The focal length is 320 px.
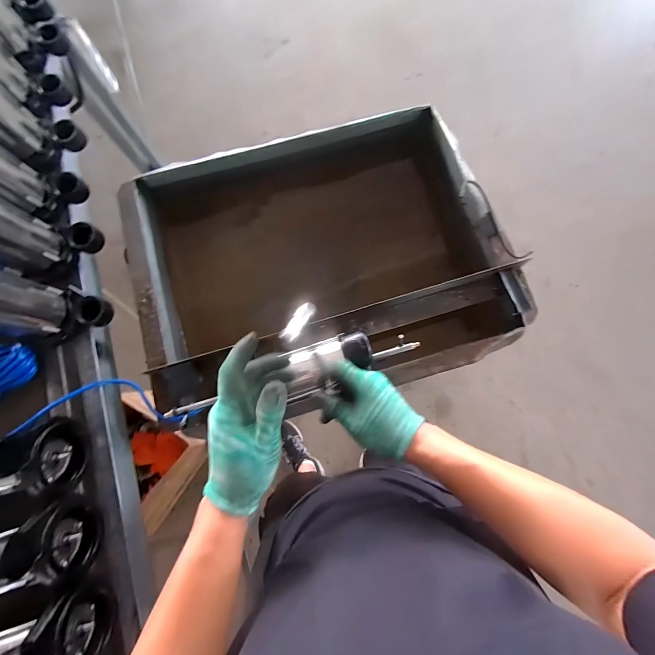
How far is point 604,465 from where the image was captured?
4.069 feet

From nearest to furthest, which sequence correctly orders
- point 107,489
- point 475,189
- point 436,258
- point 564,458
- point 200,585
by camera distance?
point 200,585 → point 107,489 → point 475,189 → point 436,258 → point 564,458

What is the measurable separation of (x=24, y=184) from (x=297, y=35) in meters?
2.045

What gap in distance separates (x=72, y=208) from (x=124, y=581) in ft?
2.413

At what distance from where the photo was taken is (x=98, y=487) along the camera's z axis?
593 mm

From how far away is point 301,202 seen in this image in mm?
859

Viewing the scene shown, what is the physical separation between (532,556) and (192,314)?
79.9 centimetres

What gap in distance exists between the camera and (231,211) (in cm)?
82.7

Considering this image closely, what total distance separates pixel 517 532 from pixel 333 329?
16.19 inches

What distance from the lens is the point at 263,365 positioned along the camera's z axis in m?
0.354

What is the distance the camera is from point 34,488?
481mm

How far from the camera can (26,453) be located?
1.565 ft

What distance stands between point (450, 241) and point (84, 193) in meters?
0.830

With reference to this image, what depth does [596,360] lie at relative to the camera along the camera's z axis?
169.3cm

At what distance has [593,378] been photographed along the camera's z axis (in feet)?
5.505

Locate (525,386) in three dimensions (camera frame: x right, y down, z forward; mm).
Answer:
(878, 261, 1404)

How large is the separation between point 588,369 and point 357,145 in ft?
5.685

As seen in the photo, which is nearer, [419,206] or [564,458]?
[419,206]

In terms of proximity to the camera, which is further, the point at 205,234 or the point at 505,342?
the point at 205,234

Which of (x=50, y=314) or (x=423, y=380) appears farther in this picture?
(x=423, y=380)

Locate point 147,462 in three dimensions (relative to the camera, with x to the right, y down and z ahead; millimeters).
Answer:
(-710, 532, 1247)

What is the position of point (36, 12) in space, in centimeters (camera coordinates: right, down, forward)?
(-69.9, -75.6, 75.9)

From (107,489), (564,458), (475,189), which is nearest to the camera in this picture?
(107,489)
